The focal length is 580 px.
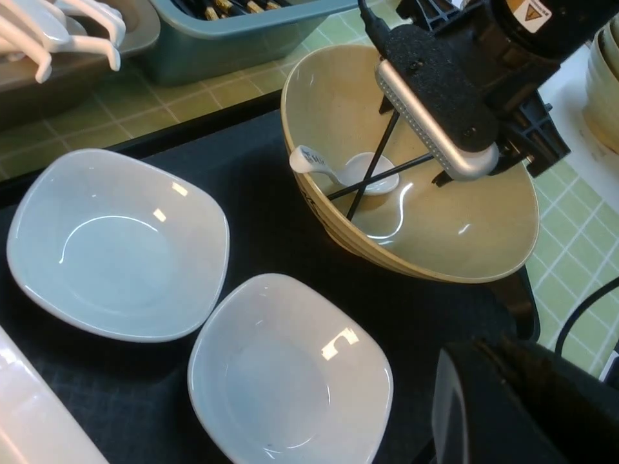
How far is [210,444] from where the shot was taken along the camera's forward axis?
336mm

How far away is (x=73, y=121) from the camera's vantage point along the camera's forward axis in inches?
16.62

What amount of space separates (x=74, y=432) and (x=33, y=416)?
0.51 inches

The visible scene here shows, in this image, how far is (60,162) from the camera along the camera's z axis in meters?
0.354

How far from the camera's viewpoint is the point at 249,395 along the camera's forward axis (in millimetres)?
354

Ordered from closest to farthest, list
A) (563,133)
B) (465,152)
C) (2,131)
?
(465,152)
(2,131)
(563,133)

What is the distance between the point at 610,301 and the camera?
601mm

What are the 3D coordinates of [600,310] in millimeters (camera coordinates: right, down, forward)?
(282, 76, 587)

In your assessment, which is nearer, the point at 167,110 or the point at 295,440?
the point at 295,440

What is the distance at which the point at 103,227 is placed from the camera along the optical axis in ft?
1.220

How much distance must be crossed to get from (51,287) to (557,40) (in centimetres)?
29.8

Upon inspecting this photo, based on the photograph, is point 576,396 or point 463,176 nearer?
point 576,396

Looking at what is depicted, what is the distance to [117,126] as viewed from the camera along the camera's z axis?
438 mm

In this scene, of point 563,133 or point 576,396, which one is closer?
point 576,396

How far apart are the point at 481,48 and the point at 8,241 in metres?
0.278

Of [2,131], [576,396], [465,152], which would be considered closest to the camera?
[576,396]

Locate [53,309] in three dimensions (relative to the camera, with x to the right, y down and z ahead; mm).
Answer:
(-142, 43, 315)

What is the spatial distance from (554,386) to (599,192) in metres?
0.698

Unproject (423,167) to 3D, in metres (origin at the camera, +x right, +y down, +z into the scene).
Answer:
(0.101, -0.057, 0.525)

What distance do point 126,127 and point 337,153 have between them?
0.174m

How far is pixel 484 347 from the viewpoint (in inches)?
4.39

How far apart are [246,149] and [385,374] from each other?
8.60 inches

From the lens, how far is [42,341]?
324 mm
